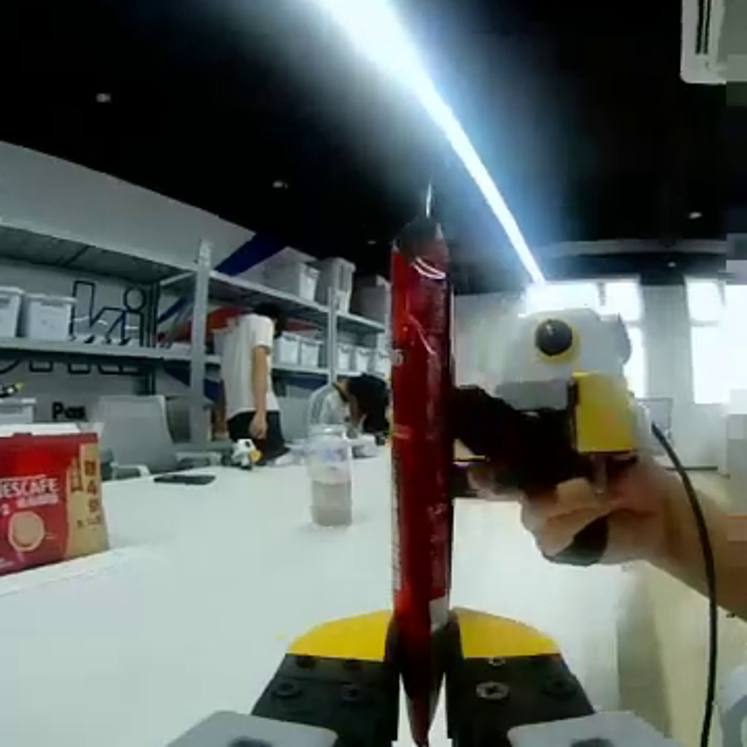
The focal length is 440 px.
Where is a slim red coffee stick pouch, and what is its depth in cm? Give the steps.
Pixel: (421, 286)
Edge pixels: (394, 484), (448, 484)
Size in the image = 448 - 394 = 54 px
True size: about 1.2 cm
Distance = focal length * true size / size in the image = 440 * 1.2 / 54 = 9.8 cm
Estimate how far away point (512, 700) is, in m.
0.064
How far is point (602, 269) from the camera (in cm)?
474.2
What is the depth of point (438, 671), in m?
0.096
